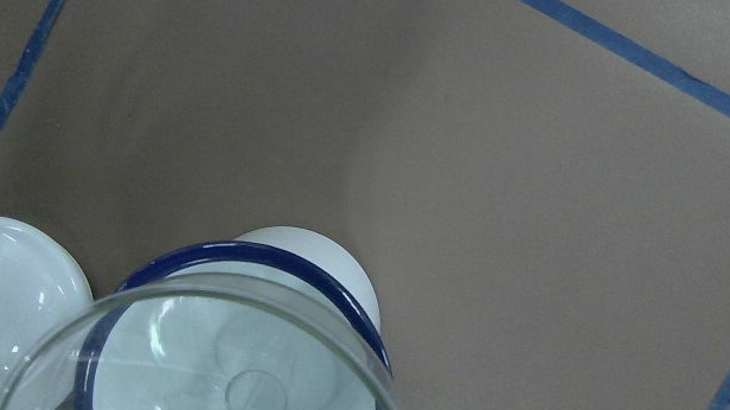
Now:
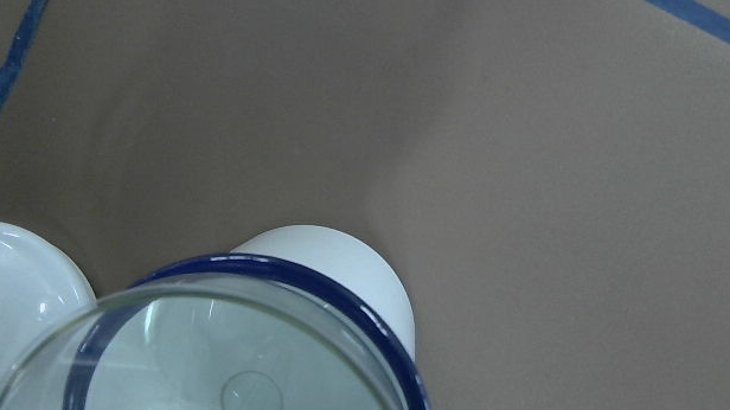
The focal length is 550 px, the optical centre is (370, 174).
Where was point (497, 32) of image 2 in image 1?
[459, 61]
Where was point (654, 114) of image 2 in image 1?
[594, 138]
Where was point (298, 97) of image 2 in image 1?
[281, 113]
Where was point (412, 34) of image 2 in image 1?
[385, 61]
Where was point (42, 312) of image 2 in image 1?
[41, 301]
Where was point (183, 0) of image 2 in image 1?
[180, 22]
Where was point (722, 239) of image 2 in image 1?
[651, 250]
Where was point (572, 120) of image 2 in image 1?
[523, 141]
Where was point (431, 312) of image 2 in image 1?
[395, 308]
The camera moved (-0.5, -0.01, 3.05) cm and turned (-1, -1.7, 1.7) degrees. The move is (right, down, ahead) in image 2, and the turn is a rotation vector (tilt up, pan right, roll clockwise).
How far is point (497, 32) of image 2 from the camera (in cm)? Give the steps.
Match in image 1: (459, 61)
Lens distortion: small
Without the rotation = (459, 61) rotated by (1, 1.7, -1.7) degrees = (473, 47)
Disparity in x = 473 - 497 = -24 px
Pixels from centre = 473 - 370 = 103 px
Depth = (focal length × move right - pixels from centre × move ahead) / disparity = (550 × (-0.5) - 103 × 3.05) / (-24) = (-275 - 314.15) / (-24) = -589.15 / (-24) = 24.5 cm
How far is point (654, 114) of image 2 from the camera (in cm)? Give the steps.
Match in image 1: (594, 138)
Lens distortion: small
Without the rotation = (594, 138) rotated by (1, 1.7, -1.7) degrees = (612, 121)
Disparity in x = 612 - 654 = -42 px
Pixels from centre = 612 - 370 = 242 px
Depth = (focal length × move right - pixels from centre × move ahead) / disparity = (550 × (-0.5) - 242 × 3.05) / (-42) = (-275 - 738.1) / (-42) = -1013.1 / (-42) = 24.1 cm
